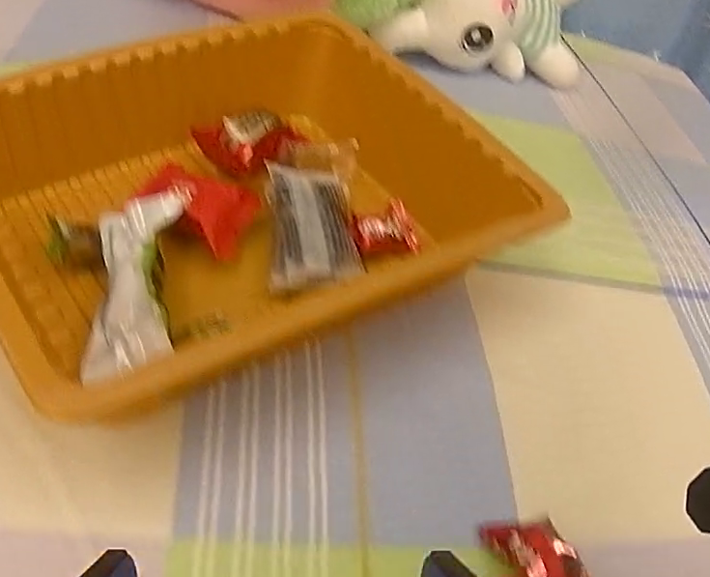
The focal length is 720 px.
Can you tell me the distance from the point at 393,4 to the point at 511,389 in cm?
33.1

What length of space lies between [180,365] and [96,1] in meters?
0.463

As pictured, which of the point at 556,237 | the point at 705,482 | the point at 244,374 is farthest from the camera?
the point at 556,237

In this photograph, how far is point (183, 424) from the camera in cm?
29.6

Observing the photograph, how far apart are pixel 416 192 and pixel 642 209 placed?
0.201m

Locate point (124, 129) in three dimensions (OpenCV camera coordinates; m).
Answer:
(-0.129, -0.093, 0.389)

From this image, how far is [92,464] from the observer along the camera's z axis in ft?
0.889

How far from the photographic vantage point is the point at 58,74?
0.347 metres

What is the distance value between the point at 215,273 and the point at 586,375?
203mm

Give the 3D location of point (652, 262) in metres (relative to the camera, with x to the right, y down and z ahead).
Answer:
(0.203, -0.023, 0.464)

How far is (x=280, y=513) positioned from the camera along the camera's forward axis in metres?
0.277

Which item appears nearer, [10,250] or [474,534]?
[474,534]

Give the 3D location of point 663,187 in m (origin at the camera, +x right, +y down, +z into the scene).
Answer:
(0.249, -0.087, 0.543)

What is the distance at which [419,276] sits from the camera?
29.8 centimetres

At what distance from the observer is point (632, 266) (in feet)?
1.492

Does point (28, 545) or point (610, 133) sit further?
point (610, 133)

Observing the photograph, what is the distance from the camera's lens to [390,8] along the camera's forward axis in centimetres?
53.7

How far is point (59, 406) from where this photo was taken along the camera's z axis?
0.215m

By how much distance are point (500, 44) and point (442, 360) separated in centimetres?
33.7

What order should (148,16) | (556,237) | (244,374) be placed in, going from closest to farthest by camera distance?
1. (244,374)
2. (556,237)
3. (148,16)

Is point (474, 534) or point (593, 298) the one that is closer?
point (474, 534)

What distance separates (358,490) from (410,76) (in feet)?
0.800

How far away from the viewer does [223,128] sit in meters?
0.398
